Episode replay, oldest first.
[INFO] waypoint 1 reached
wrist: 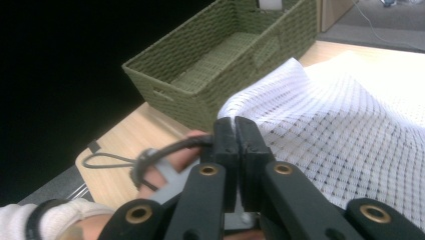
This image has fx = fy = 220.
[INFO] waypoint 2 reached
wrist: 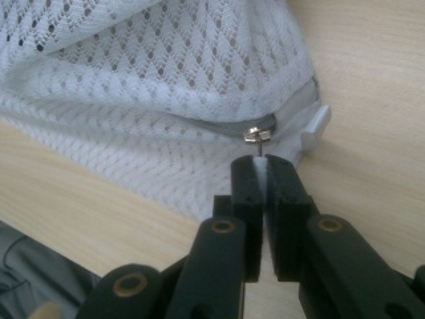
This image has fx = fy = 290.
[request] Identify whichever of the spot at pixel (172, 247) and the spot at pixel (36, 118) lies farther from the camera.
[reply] The spot at pixel (36, 118)
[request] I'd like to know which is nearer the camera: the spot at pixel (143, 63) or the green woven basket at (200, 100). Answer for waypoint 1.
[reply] The green woven basket at (200, 100)
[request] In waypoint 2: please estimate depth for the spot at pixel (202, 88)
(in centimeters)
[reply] 12.6 centimetres
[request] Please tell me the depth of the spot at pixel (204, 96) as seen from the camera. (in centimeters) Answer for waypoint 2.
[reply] 12.5 centimetres
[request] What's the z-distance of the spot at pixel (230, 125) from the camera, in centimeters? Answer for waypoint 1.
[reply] 10.5 centimetres
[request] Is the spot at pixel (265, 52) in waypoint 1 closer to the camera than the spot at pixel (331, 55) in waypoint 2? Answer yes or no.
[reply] No
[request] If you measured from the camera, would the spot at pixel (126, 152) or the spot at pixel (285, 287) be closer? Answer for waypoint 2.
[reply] The spot at pixel (285, 287)
